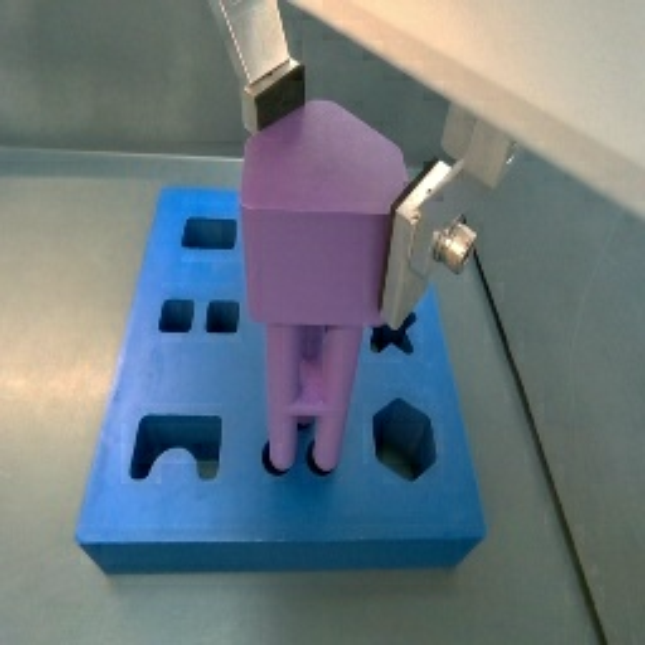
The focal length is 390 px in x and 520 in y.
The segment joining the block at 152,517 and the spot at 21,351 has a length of 7 inches.
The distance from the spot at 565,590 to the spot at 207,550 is 9 inches.
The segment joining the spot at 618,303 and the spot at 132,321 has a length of 14 inches.
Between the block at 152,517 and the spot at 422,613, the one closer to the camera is the block at 152,517.
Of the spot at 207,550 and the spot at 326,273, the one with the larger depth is the spot at 207,550.
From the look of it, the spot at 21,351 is 12 inches from the camera.
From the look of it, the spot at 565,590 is 10 inches from the camera.
